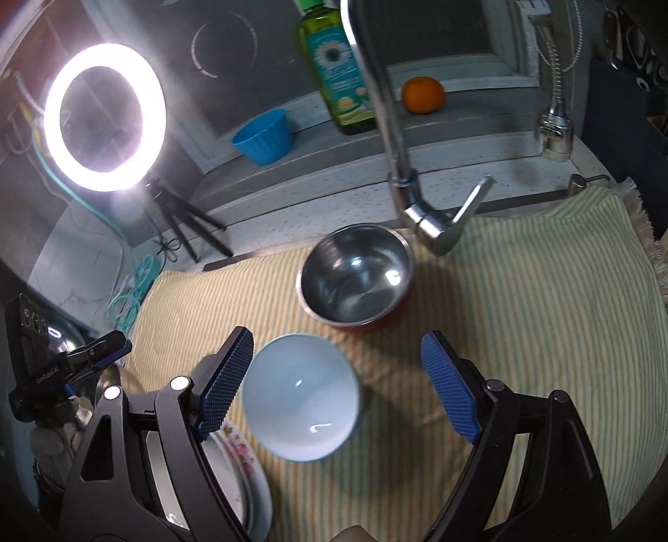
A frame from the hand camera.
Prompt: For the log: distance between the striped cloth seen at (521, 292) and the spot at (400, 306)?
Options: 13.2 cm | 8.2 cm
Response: 13.2 cm

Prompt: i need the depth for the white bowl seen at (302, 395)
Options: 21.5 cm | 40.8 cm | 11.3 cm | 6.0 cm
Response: 21.5 cm

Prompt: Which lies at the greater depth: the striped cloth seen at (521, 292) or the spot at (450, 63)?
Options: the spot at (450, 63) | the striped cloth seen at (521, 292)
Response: the spot at (450, 63)

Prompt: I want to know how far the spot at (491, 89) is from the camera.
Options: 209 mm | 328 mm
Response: 328 mm

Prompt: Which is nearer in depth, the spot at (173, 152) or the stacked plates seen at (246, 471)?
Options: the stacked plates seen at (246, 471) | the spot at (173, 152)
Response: the stacked plates seen at (246, 471)

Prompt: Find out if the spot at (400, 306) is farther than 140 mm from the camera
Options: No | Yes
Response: Yes

